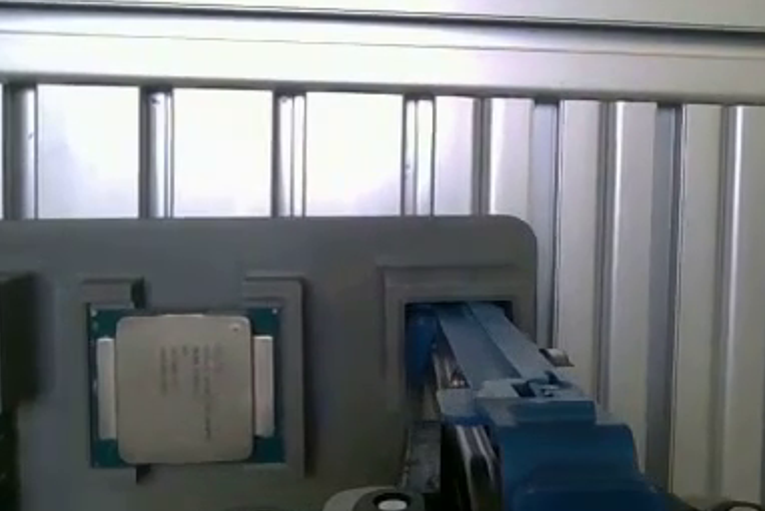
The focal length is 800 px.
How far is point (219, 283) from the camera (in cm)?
23.1
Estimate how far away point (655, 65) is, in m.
0.253
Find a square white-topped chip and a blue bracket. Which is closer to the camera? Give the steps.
Square white-topped chip: at (185, 365), depth ≈ 22.0 cm
Blue bracket: at (571, 475), depth ≈ 10.7 cm
Depths: 10.7 < 22.0
Closer: blue bracket
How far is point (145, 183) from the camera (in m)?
0.238
